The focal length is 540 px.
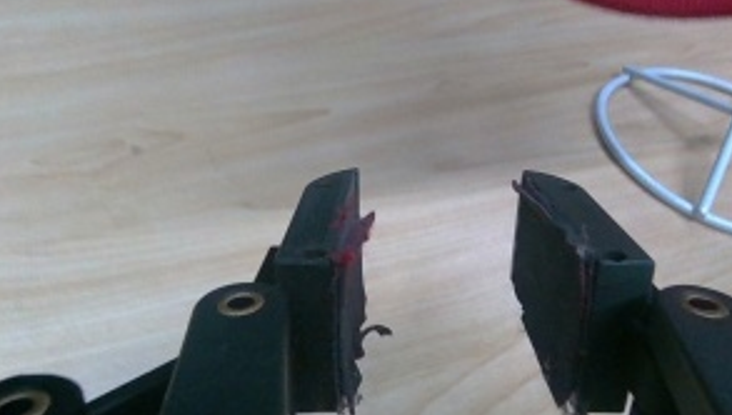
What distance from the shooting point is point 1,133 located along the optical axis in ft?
0.798

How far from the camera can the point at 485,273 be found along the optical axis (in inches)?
8.68

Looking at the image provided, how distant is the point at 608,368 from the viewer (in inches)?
3.08

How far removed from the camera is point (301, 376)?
8.0cm

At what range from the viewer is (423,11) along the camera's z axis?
0.357 metres

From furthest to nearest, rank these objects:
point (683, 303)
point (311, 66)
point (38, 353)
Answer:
1. point (311, 66)
2. point (38, 353)
3. point (683, 303)

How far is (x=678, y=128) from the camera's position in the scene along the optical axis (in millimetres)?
303

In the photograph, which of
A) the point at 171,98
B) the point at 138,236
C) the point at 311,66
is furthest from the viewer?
the point at 311,66

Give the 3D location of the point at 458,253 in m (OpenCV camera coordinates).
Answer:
(0.039, 0.019, 0.226)

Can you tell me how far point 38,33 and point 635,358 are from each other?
0.325 meters

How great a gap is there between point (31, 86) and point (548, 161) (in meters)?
0.256

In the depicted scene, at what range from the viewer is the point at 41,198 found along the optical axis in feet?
0.730

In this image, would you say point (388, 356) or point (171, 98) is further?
point (171, 98)

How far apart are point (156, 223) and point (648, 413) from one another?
0.192 meters

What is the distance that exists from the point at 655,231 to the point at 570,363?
19.6cm

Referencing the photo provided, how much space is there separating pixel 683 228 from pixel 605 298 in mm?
211

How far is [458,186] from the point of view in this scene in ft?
0.827

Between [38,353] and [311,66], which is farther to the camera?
[311,66]

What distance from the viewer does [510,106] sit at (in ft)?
0.979

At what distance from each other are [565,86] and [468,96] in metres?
0.066

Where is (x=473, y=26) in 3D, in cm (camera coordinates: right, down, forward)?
(7.1, -11.9, 35.1)

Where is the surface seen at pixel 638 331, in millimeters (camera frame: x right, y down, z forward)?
(39, 18, 75)

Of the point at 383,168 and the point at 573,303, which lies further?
the point at 383,168
